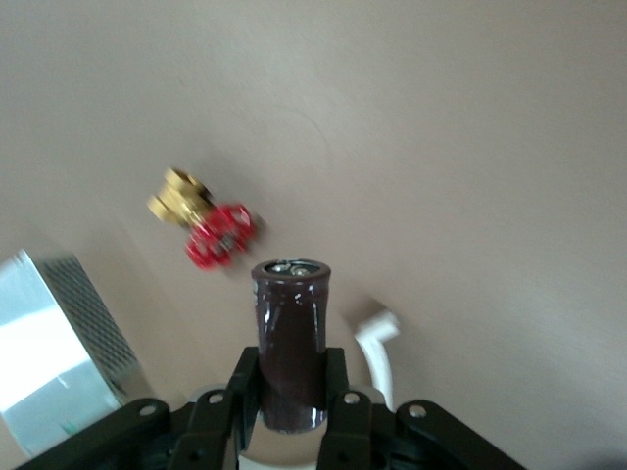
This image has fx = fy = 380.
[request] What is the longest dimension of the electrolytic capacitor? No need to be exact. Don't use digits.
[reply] Sixty-six millimetres.
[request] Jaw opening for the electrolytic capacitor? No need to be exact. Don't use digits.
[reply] Twenty-five millimetres.
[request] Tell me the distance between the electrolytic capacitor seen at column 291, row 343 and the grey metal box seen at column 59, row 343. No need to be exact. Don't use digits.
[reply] Two hundred thirty-one millimetres.
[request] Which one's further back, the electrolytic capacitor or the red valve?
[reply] The red valve.
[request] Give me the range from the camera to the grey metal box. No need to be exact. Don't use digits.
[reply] Two hundred seventy-seven millimetres.
